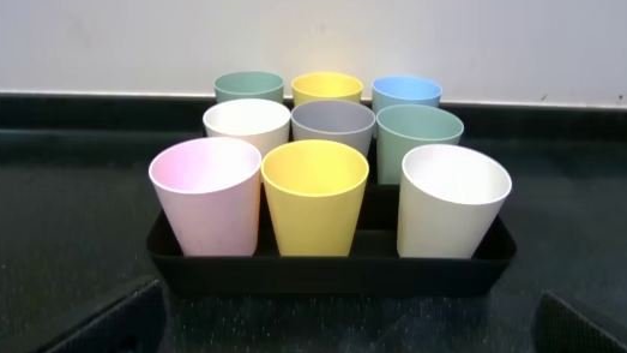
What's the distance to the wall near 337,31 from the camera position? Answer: 0.444 m.
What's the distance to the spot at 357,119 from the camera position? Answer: 0.375 m.
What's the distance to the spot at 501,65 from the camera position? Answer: 0.463 m.
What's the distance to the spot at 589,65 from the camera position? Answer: 0.463 m.
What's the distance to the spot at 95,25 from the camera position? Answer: 0.449 m.
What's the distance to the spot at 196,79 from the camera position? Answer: 0.477 m.
